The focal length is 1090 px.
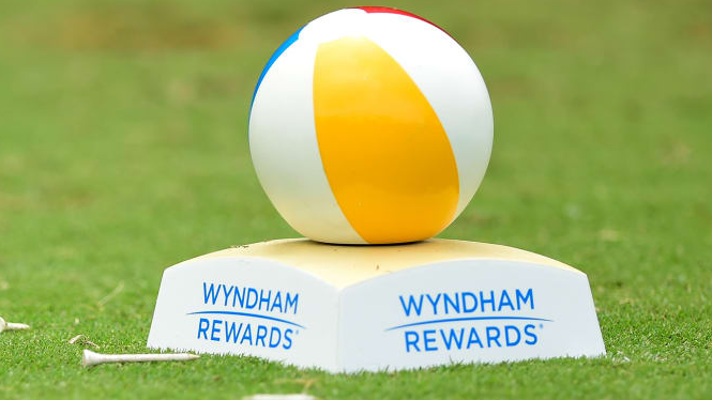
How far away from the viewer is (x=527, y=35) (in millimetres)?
16182

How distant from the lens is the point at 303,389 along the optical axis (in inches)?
170

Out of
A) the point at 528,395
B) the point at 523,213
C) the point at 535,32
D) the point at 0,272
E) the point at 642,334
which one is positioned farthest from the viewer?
the point at 535,32

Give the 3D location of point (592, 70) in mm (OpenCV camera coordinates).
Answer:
(3230, -1776, 14791)

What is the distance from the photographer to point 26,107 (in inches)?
535

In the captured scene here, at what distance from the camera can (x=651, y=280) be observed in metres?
6.78

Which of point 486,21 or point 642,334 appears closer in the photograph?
point 642,334

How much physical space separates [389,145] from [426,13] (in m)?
12.0

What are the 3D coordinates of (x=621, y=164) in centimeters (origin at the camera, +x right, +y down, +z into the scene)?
(275, -37, 1122)

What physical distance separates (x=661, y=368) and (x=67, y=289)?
386 cm

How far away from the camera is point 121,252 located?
8.13m

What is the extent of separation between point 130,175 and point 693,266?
6.04 meters

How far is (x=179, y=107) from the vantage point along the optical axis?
13.7m

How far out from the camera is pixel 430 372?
4.57 metres

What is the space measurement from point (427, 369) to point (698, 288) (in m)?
2.54

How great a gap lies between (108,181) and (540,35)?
780 cm

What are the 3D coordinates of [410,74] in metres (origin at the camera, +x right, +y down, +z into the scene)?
(0.24, -0.56, 4.85)

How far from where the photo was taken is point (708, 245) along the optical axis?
7.86 m

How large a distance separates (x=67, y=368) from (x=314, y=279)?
1166 millimetres

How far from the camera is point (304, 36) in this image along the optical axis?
5.09 metres

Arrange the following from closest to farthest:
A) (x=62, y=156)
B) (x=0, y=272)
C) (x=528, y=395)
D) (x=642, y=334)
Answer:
(x=528, y=395)
(x=642, y=334)
(x=0, y=272)
(x=62, y=156)

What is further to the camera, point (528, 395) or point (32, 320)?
point (32, 320)

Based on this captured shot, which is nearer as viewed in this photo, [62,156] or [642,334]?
[642,334]
